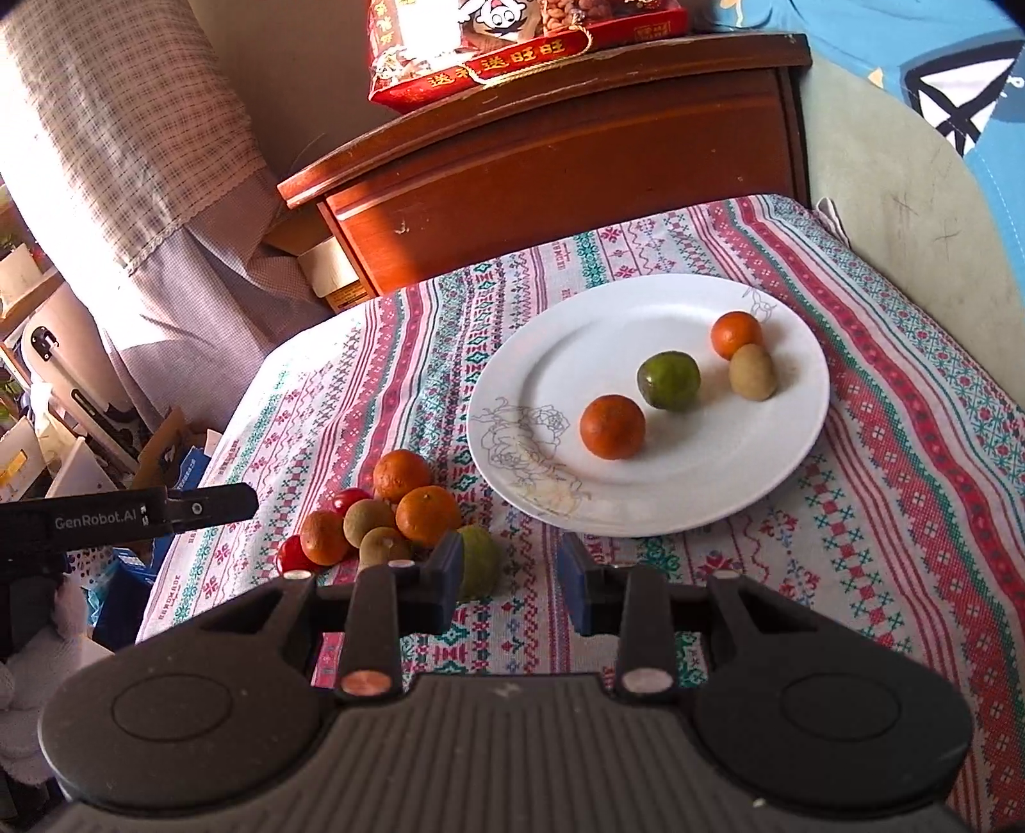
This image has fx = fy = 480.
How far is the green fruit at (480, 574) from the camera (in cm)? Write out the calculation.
Actual span ≈ 3.3 cm
Edges: (480, 526), (480, 600)
Apparent span = 600 − 526 = 74 px
Distance from the camera = focal length × actual span / apparent span = 480 × 3.3 / 74 = 21.4 cm
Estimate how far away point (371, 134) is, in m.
0.343
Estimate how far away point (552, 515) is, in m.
0.205
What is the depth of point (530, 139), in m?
0.339
